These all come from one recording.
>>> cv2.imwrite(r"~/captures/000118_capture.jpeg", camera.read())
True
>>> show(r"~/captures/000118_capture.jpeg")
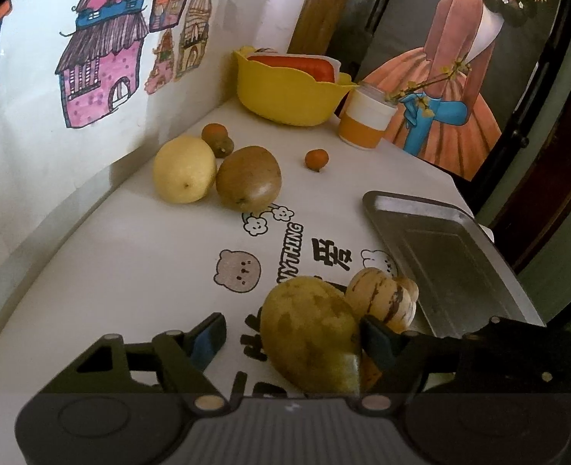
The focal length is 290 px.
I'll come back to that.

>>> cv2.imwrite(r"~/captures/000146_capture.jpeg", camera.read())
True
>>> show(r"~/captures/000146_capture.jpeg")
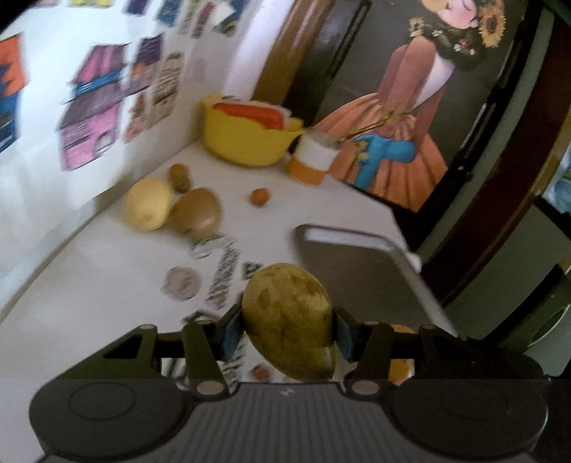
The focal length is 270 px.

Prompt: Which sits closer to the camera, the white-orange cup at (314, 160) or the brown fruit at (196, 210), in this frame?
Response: The brown fruit.

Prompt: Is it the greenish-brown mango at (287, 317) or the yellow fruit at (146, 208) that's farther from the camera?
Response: The yellow fruit.

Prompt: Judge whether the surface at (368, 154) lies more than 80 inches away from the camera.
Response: No.

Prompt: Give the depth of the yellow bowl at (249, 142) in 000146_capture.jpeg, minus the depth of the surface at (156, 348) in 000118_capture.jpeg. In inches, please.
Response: 13.2 inches.

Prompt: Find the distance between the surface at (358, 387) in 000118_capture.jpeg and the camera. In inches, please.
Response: 4.8 inches.

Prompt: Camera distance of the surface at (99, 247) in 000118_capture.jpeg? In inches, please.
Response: 6.8 inches.

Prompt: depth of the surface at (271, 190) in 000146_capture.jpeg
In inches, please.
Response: 17.7 inches.

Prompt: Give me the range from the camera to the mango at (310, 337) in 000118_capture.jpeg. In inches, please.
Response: 4.7 inches.

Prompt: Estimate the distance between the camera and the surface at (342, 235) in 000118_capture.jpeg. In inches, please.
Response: 10.5 inches.

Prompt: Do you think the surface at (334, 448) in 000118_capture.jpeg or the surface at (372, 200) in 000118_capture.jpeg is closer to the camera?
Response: The surface at (334, 448) in 000118_capture.jpeg.

